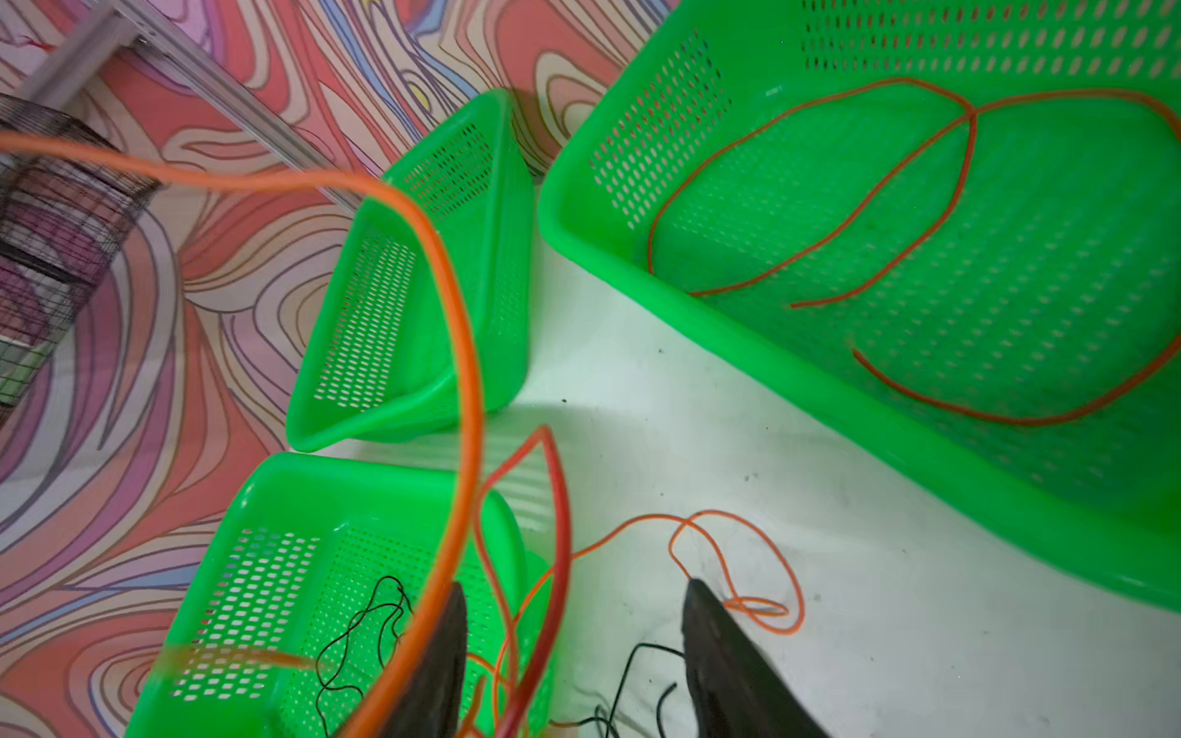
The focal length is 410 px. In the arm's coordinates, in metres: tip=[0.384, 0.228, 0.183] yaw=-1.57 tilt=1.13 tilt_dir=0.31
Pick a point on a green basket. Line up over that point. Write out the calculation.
Green basket: at (1023, 313)
Where the gripper would land: (741, 629)
Error right in the picture ≈ 0.163 m
Error up in the picture ≈ 0.119 m
Picture right, in the arm's axes = (cos(yaw), sin(yaw)) = (cos(-1.57), sin(-1.57)) = (0.001, -1.000)
Picture up, in the arm's axes = (-sin(yaw), cos(yaw)) = (1.000, 0.001)
Move = error right × picture right + error up × picture up = 0.163 × (0.001, -1.000) + 0.119 × (1.000, 0.001) = (0.119, -0.163) m
Goal = tip + move = (0.384, 0.228) + (0.119, -0.163) = (0.503, 0.065) m
Distance to move = √(0.119² + (-0.163)²) = 0.202 m
Lined up before moving (within 0.02 m)? 0.202 ≥ 0.02, so no
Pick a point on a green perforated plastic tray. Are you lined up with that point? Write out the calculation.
Green perforated plastic tray: at (330, 524)
Where the gripper would land: (741, 629)
Error right in the picture ≈ -0.393 m
Error up in the picture ≈ 0.100 m
Picture right, in the arm's axes = (cos(yaw), sin(yaw)) = (cos(-1.57), sin(-1.57)) = (0.001, -1.000)
Picture up, in the arm's axes = (-sin(yaw), cos(yaw)) = (1.000, 0.001)
Move = error right × picture right + error up × picture up = -0.393 × (0.001, -1.000) + 0.100 × (1.000, 0.001) = (0.100, 0.393) m
Goal = tip + move = (0.384, 0.228) + (0.100, 0.393) = (0.484, 0.621) m
Distance to move = √(0.100² + 0.393²) = 0.406 m
Lined up (within 0.02 m)? 0.406 ≥ 0.02, so no
